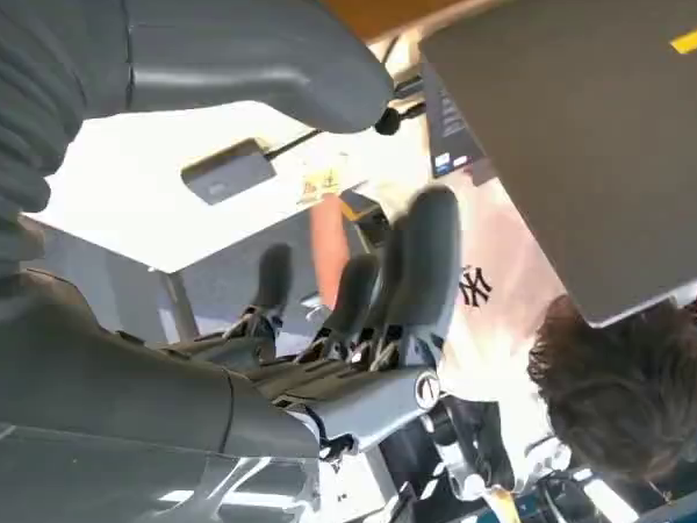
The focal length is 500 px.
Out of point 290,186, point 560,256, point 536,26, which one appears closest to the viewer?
point 560,256

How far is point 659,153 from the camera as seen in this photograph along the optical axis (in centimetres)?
28.0

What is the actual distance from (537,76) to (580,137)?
0.195 ft

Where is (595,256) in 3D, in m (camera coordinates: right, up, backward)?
(0.137, 0.003, -0.267)

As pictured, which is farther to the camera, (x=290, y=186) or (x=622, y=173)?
(x=290, y=186)

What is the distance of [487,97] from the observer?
33.8 centimetres

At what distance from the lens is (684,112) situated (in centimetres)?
28.7

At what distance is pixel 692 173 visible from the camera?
269mm

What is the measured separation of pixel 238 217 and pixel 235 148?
0.167m

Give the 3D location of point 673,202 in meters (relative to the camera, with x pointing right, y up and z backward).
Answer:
(0.181, 0.033, -0.265)

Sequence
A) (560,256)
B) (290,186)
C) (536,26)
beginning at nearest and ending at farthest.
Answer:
(560,256) < (536,26) < (290,186)

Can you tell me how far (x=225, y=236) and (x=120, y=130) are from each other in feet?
0.947

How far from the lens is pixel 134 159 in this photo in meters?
0.422

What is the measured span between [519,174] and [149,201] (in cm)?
35.1

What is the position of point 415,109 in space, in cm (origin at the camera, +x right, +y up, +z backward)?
(6.9, 15.3, -50.8)

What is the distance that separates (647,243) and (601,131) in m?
0.081

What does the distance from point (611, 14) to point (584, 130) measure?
0.101 meters

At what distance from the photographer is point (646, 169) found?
279mm

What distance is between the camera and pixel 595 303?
10.05 inches

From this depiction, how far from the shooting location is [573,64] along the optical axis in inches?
12.90

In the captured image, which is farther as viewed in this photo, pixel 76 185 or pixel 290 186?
pixel 290 186

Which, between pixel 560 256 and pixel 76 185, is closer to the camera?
pixel 560 256

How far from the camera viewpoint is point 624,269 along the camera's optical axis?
0.847ft
